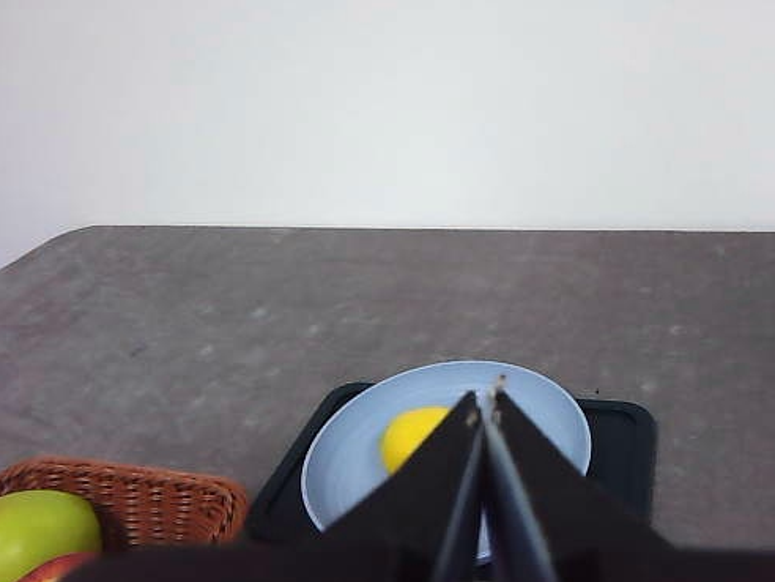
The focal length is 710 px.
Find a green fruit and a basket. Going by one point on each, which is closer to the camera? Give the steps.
Green fruit: at (19, 530), depth ≈ 40.7 cm
Basket: at (145, 503), depth ≈ 45.7 cm
Comparison: 40.7 < 45.7
Closer: green fruit
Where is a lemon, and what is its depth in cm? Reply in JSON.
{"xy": [407, 431], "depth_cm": 46.8}
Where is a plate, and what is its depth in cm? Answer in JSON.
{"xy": [341, 470], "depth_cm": 50.1}
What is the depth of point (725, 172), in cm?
75.6
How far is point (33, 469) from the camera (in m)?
0.473
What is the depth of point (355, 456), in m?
0.514
